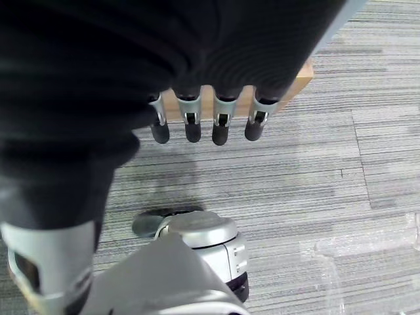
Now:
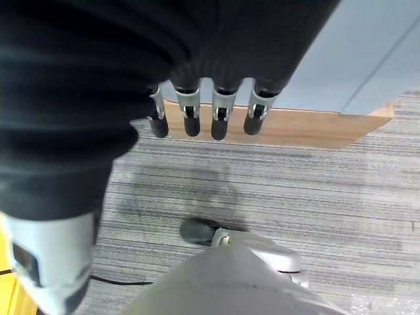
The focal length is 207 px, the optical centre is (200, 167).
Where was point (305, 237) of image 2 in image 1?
[254, 201]
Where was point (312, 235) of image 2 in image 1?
[260, 198]
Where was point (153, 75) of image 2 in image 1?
on the gripper
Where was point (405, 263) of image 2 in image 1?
[339, 206]
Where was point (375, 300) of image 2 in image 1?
[318, 242]
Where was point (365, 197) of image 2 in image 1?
[301, 155]
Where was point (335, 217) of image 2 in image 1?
[277, 178]
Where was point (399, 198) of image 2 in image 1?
[328, 151]
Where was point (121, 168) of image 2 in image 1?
hidden
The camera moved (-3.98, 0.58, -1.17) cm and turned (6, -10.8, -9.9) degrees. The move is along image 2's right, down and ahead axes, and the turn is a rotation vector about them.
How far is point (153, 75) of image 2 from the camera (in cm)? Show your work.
Match in image 1: it moves with the camera, so can't triangulate
Depth by eye: about 6.4 cm
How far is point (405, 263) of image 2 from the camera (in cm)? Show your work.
Match in image 1: (339, 206)
Lens distortion: small
Corrected for the turn = (339, 206) rotated by (-6, 10.8, 9.9) degrees = (398, 270)
Parallax in x = 398 - 405 = -7 px, too small to triangulate
Depth by eye: about 52.3 cm
